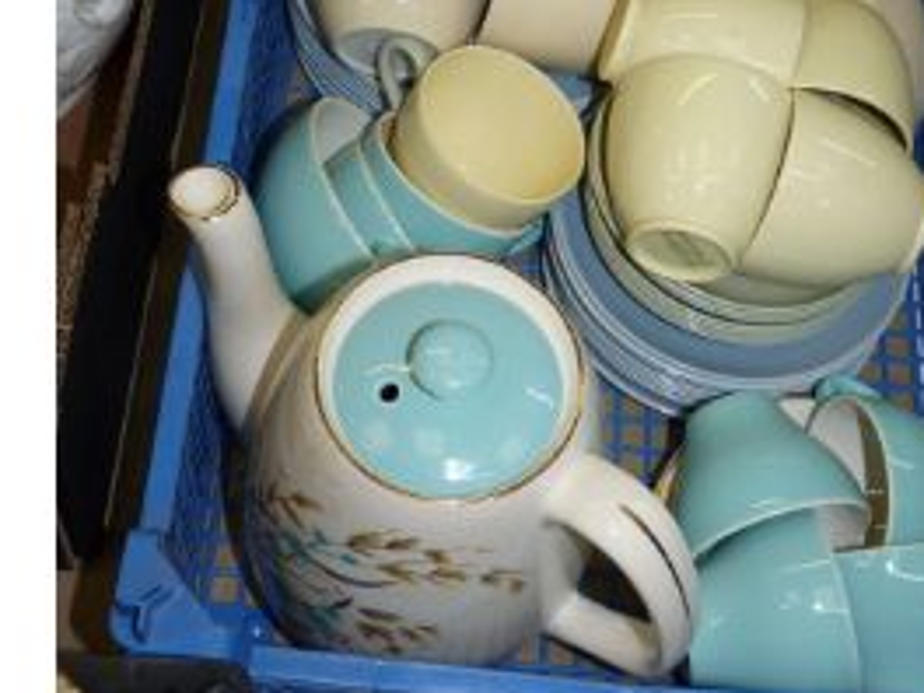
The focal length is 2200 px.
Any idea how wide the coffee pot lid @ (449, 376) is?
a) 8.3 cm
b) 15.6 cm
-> a
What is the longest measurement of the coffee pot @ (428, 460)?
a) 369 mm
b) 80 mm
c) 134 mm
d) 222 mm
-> d
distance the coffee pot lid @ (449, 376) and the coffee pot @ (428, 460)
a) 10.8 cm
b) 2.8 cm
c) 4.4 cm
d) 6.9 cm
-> b
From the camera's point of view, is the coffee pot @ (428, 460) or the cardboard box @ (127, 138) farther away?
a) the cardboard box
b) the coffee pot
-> a
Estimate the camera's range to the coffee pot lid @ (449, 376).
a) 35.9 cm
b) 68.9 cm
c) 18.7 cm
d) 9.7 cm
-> b
